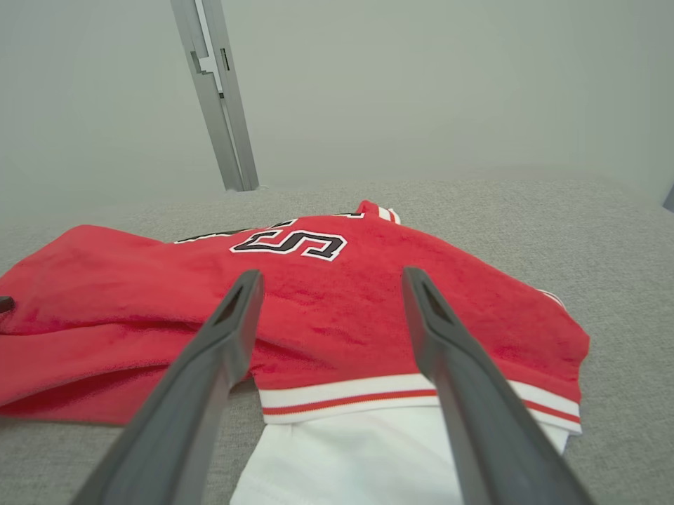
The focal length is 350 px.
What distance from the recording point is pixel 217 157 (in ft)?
2.274

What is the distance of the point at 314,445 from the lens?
6.60 inches

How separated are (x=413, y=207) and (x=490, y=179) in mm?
119

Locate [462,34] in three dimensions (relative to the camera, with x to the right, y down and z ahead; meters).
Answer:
(0.214, -0.373, 0.594)

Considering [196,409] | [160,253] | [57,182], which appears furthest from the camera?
[57,182]

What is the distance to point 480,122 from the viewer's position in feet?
2.239

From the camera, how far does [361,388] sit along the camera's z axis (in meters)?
0.184

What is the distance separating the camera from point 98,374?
17.7cm

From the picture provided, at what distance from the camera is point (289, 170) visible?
2.360ft

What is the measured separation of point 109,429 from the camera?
182 millimetres

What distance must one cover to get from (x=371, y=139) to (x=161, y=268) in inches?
21.96

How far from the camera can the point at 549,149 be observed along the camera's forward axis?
0.720 meters

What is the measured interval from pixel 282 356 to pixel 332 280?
50mm

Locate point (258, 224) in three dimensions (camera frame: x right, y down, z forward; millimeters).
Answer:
(-78, -28, 344)

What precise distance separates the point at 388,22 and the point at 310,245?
535 millimetres

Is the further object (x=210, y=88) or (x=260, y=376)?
(x=210, y=88)

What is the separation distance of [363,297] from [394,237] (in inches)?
1.74

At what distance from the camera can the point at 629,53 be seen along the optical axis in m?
0.621

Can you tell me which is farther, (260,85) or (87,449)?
(260,85)

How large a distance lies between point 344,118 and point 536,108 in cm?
36.5

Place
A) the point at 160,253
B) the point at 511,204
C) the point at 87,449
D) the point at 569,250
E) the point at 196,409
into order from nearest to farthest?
the point at 196,409 < the point at 87,449 < the point at 160,253 < the point at 569,250 < the point at 511,204

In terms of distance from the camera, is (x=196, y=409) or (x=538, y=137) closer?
(x=196, y=409)

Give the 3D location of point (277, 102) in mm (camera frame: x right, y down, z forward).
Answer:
(-110, -281, 639)
